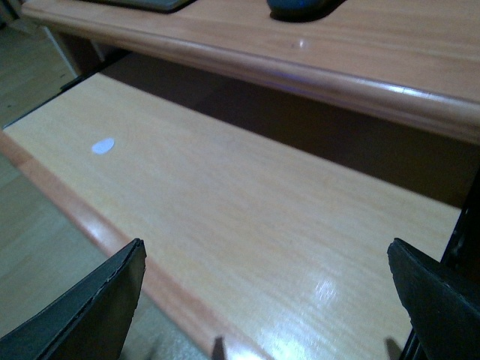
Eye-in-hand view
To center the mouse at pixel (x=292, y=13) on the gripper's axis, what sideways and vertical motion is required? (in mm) Right: 38 mm, then up: 69 mm
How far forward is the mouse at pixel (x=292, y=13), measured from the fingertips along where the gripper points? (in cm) 22.7 cm
